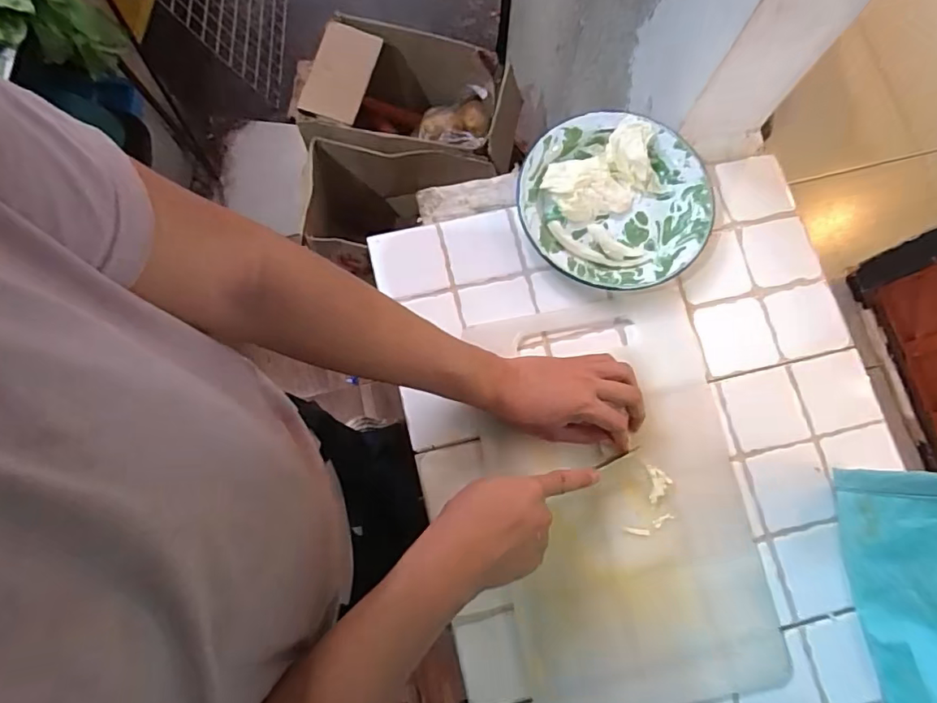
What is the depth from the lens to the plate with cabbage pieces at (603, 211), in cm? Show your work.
Opposite edges: (516, 200), (714, 200)
Actual span across the view ≈ 22.3 cm
Span in pixels = 714 - 516 = 198 px
Focal length ≈ 520 px
Depth = focal length * actual span / span in pixels = 520 * 22.3 / 198 = 58.6 cm
